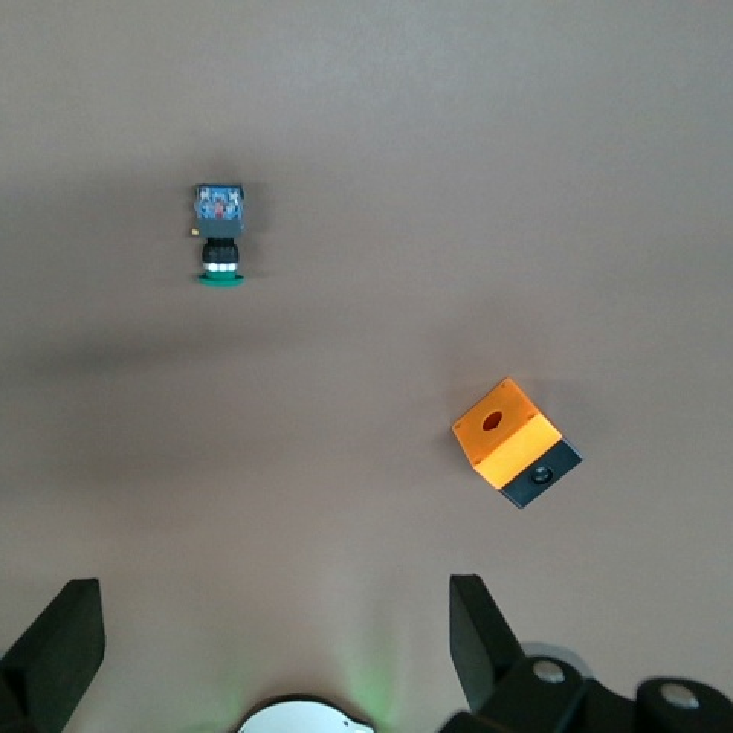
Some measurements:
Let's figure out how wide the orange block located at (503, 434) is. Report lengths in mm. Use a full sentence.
The estimated width of the orange block located at (503, 434) is 70 millimetres.
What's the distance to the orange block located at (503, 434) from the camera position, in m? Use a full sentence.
The distance between the lens and the orange block located at (503, 434) is 0.494 metres.
